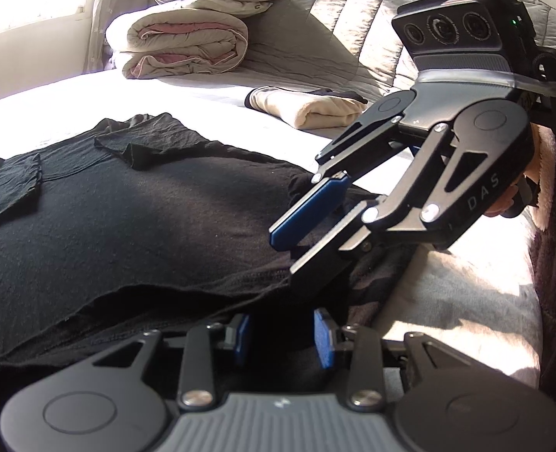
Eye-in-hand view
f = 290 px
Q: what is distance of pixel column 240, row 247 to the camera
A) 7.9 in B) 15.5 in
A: A
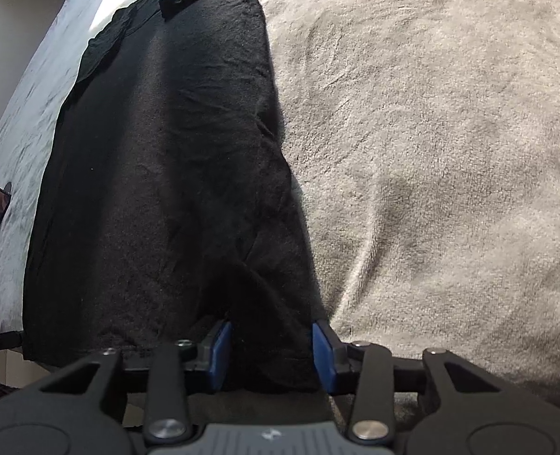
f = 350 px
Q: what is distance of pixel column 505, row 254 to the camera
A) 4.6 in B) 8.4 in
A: A
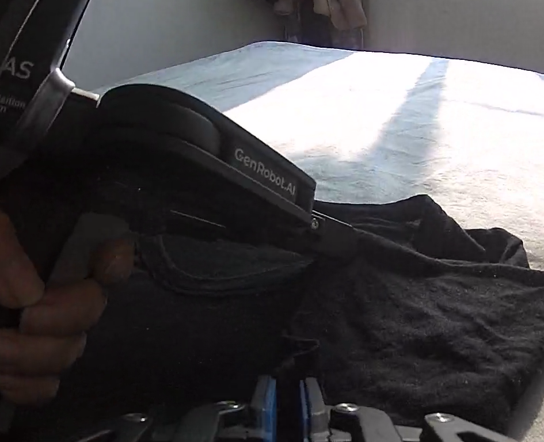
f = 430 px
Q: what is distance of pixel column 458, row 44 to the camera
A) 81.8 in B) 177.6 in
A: A
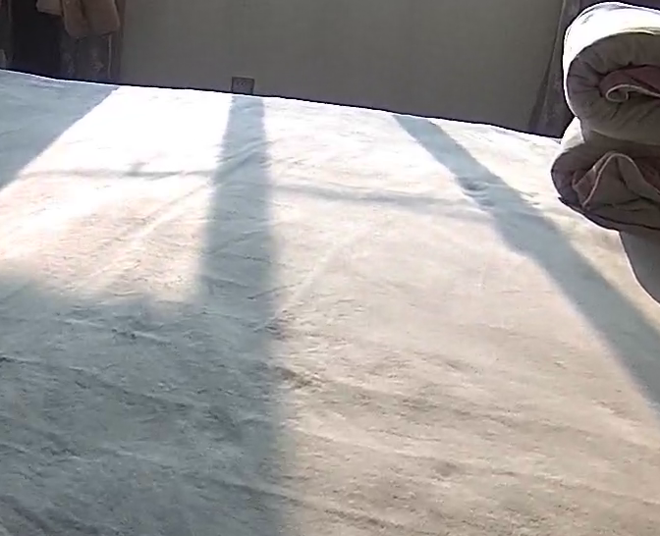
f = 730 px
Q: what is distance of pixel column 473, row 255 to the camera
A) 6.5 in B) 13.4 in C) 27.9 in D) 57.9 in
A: C
